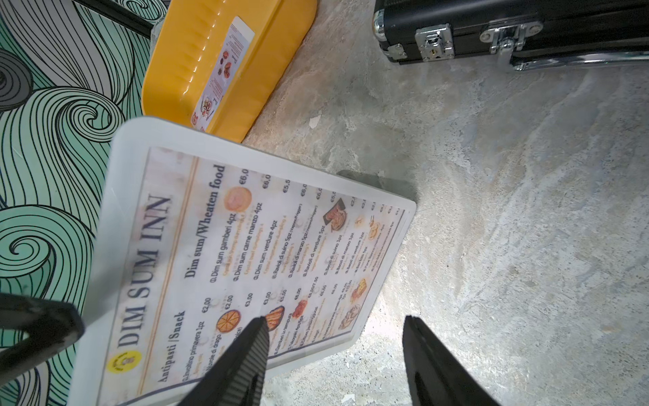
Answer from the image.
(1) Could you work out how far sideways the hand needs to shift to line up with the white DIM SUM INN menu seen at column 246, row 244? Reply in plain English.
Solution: 52 millimetres left, roughly.
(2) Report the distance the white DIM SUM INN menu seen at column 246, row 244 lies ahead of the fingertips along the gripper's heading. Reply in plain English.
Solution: About 49 millimetres, forward only.
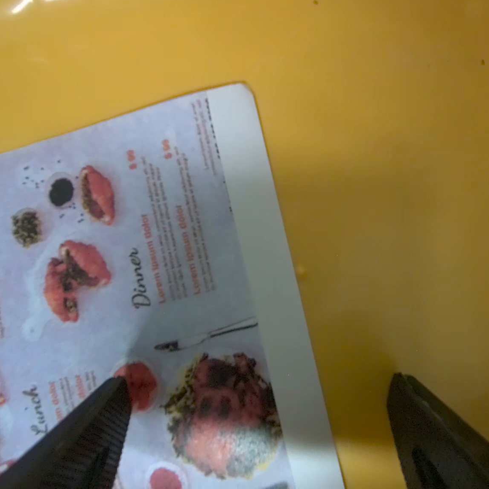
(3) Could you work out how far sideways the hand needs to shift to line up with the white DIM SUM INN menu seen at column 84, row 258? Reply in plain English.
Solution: 60 millimetres left, roughly.
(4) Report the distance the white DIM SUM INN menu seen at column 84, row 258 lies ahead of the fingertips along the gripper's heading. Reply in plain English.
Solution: About 23 millimetres, forward only.
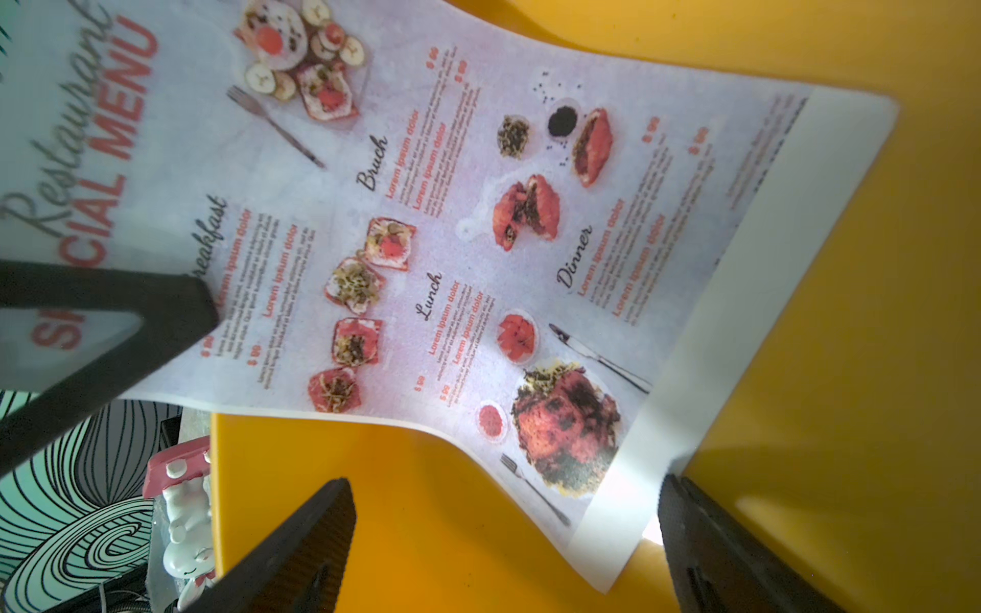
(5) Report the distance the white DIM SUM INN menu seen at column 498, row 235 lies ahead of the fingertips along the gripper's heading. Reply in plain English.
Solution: About 57 millimetres, forward only.
